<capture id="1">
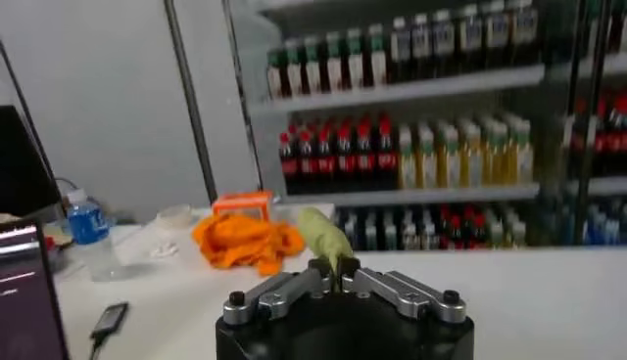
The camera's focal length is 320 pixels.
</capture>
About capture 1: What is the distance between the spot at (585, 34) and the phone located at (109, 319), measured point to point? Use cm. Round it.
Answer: Approx. 125 centimeters.
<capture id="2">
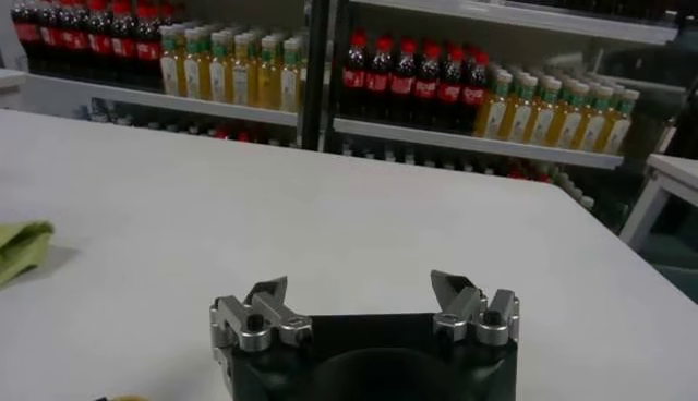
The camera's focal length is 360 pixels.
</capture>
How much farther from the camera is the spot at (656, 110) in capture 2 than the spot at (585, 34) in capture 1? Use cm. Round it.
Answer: 17 centimeters.
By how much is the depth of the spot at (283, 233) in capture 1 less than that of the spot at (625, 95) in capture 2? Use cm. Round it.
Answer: 26 centimeters.
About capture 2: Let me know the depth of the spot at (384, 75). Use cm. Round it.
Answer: Approx. 104 centimeters.
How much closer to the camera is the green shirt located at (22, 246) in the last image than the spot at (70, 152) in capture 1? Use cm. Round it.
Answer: 176 centimeters.
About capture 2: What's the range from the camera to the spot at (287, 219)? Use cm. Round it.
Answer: Approx. 43 centimeters.
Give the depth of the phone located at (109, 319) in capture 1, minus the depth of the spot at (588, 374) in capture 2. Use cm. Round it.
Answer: 29 centimeters.
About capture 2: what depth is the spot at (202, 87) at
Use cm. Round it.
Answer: Approx. 109 centimeters.
